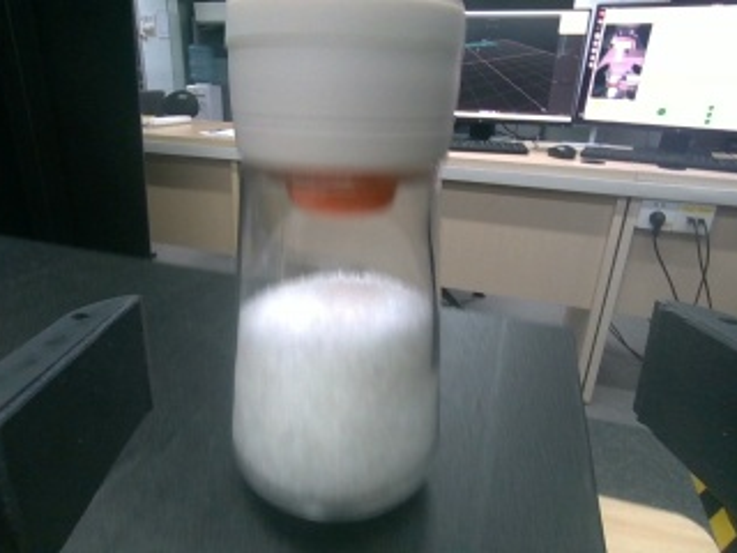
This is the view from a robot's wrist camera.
- Does the jar near (x=335, y=381) appear deeper in the image than the surface at (x=114, y=63)? True or false?
= false
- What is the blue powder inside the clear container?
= It's white, not blue; it looks like salt or sugar.
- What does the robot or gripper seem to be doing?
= Reaching to grasp or having just released the container
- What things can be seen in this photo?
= Clear container of white grains, gripper jaws, dark table, desks, monitors, keyboards, mouse, power outlet, cables
